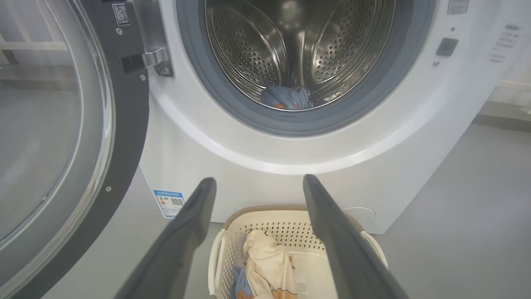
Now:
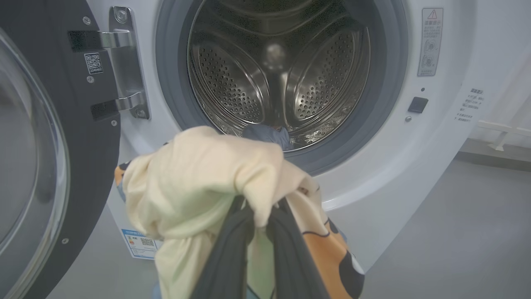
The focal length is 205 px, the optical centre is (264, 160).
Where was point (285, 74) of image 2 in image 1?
[302, 32]
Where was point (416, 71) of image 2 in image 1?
[446, 9]
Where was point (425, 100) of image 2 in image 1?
[455, 41]
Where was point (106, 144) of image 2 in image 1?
[137, 98]
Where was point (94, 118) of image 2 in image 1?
[125, 71]
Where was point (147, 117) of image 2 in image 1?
[171, 75]
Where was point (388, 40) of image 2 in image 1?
out of view
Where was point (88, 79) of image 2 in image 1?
[117, 30]
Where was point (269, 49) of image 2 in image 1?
[285, 6]
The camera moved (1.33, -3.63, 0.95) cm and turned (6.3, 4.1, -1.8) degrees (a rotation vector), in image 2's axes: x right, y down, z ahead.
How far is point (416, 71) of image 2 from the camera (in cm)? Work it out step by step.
In image 1: (446, 9)
Lens distortion: too large to triangulate
Estimated depth ≈ 25.7 cm
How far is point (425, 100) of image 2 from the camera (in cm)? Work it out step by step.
In image 1: (455, 41)
Lens distortion: too large to triangulate
Estimated depth ≈ 27.6 cm
